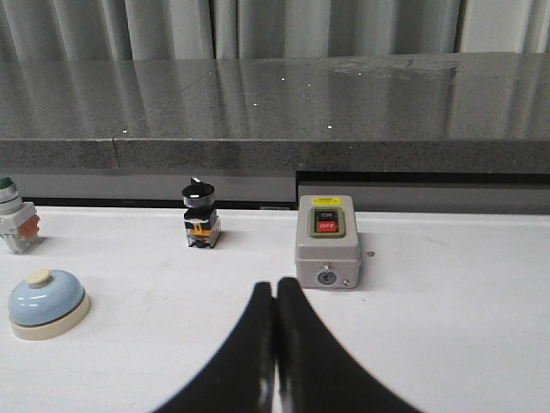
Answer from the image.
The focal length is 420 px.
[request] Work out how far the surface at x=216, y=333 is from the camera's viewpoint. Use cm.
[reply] 35.5 cm.
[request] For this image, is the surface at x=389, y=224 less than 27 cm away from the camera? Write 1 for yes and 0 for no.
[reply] 0
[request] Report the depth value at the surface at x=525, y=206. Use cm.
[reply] 50.0 cm.
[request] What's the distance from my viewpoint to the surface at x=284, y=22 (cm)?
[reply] 108.7 cm.
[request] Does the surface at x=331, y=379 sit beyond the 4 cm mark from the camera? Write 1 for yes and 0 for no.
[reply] 1
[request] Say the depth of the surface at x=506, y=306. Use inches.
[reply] 14.4 in.
